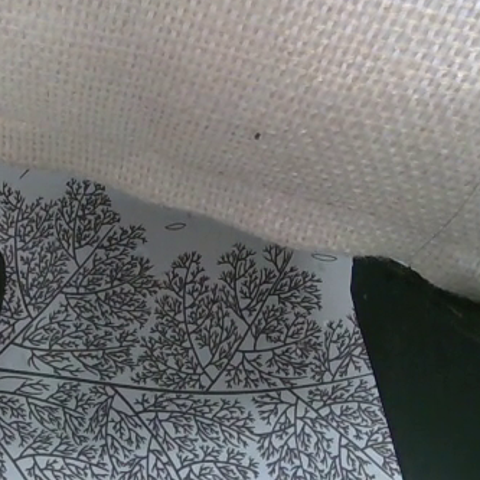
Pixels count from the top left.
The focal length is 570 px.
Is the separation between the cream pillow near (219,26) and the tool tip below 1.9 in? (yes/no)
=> no
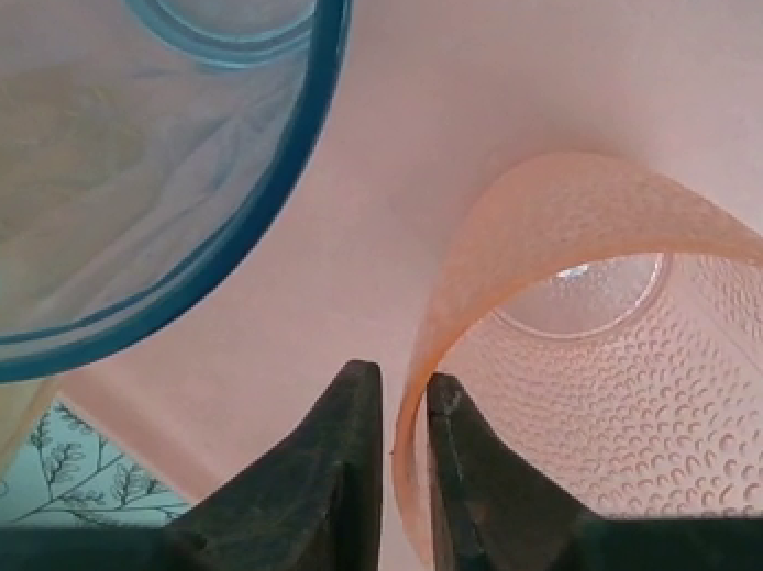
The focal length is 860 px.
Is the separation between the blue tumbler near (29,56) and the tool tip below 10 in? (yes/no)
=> yes
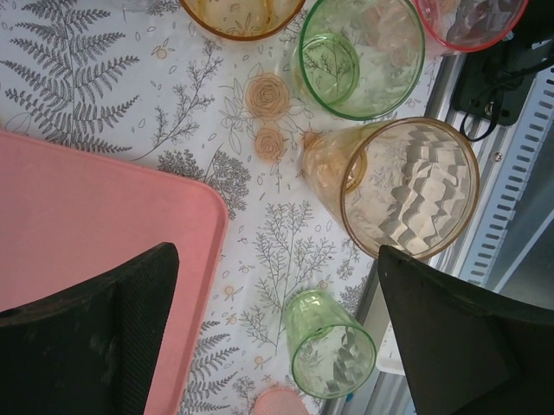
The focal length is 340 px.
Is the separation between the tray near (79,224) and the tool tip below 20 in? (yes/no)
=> yes
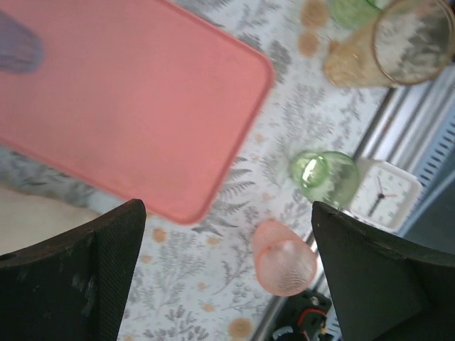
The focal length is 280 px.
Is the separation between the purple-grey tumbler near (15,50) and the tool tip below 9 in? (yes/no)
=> no
